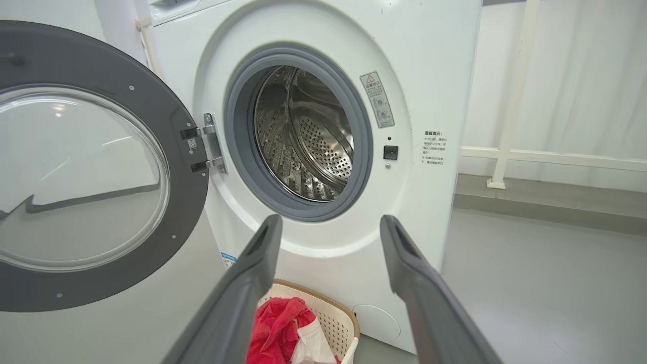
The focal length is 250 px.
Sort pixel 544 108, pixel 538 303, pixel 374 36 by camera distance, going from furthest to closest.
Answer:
pixel 544 108
pixel 538 303
pixel 374 36

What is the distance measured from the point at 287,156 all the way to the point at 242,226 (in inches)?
11.42

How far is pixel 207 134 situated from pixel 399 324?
0.57m

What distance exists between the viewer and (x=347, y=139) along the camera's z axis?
29.80 inches

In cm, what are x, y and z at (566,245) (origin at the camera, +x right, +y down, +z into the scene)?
(88.1, 23.7, 85.7)

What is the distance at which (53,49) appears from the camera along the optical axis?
34.2cm

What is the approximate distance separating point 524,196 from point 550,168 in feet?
0.66

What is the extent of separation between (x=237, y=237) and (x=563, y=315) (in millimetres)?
868

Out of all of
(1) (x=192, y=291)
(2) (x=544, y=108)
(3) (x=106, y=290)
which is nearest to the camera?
(3) (x=106, y=290)

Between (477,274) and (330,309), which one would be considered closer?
(330,309)

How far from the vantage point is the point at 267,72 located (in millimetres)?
503

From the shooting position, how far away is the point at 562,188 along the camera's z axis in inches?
44.03

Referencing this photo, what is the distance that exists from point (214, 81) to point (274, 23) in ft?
0.62

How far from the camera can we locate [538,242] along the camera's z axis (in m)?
0.89

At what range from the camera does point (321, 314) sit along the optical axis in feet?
1.77

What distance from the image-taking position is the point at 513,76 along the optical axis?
98.9 cm

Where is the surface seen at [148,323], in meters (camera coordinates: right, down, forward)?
(-0.484, 0.404, 0.685)

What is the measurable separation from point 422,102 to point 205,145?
0.46 m

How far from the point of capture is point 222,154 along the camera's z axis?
0.59 meters

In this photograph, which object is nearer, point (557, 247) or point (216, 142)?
point (216, 142)

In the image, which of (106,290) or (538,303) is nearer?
(106,290)

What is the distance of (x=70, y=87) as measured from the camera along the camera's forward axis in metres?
0.36

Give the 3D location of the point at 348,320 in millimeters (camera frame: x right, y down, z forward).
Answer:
(54, 281, 494)
